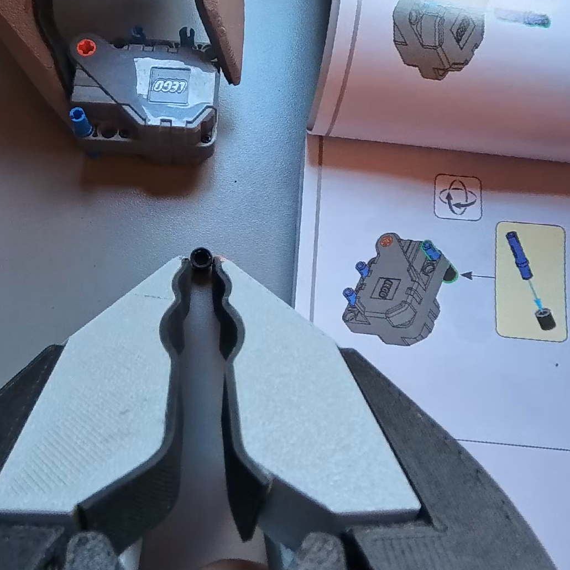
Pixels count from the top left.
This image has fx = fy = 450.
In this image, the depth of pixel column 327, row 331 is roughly six inches.
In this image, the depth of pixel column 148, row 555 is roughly five inches.
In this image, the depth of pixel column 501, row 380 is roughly six inches.
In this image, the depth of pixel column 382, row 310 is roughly six inches.
